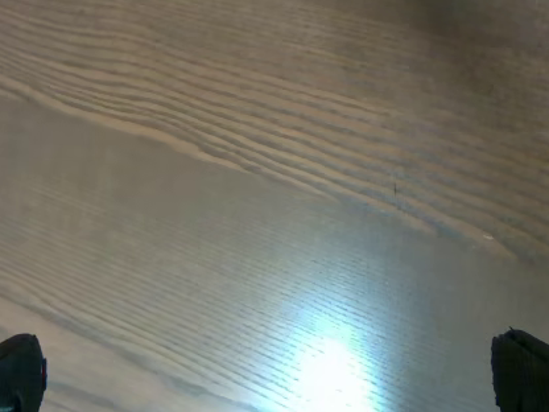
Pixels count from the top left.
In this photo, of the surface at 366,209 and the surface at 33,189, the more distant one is the surface at 33,189.
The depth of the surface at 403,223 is thirty-three centimetres.
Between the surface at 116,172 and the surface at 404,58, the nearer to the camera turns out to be the surface at 404,58.
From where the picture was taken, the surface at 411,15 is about thirty-two centimetres away.
